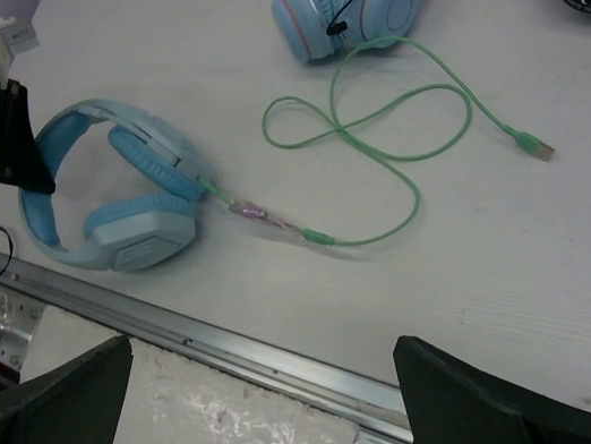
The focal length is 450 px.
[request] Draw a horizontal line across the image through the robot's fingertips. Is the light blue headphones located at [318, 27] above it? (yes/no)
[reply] Yes.
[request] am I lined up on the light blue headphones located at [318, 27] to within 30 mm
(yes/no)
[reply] No.
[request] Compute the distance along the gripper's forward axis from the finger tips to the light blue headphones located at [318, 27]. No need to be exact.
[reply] 369 mm.
